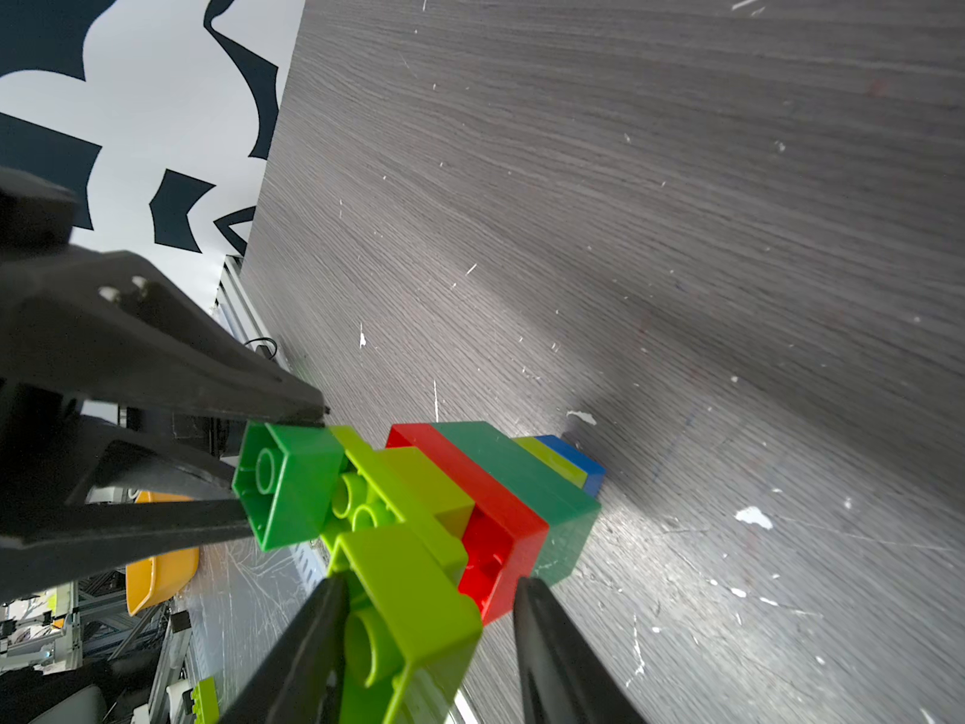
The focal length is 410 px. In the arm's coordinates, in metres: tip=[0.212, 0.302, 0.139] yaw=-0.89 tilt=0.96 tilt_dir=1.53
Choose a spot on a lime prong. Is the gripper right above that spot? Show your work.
Lime prong: pixel (409, 603)
Where the gripper would land: (517, 565)
Gap right in the picture ≈ 0.005 m, after correcting for the viewing angle (in raw pixels, the point is left of the landing spot)
Gap up in the picture ≈ 0.005 m, after correcting for the viewing angle (in raw pixels, the point is below the landing spot)
Picture right, in the arm's axes = (cos(yaw), sin(yaw)) = (cos(-0.89), sin(-0.89)) = (0.629, -0.777)
Picture up, in the arm's axes = (-sin(yaw), cos(yaw)) = (0.777, 0.629)
Move = gap right × picture right + gap up × picture up = 0.005 × (0.629, -0.777) + 0.005 × (0.777, 0.629) = (0.007, -0.001) m
Goal = tip + move = (0.212, 0.302) + (0.007, -0.001) = (0.219, 0.301) m
Distance to move = √(0.007² + (-0.001)²) = 0.007 m
Lined up (within 0.02 m)? 0.007 < 0.02, so yes
